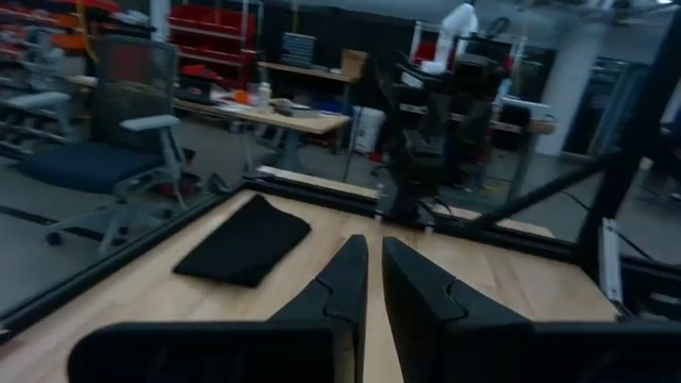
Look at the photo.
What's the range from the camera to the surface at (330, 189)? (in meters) 0.83
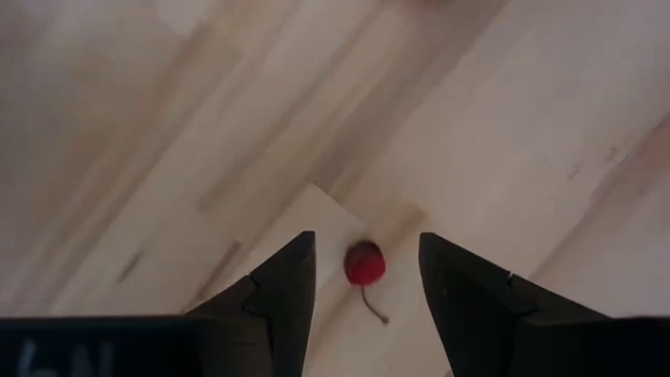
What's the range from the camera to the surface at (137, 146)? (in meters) 0.18
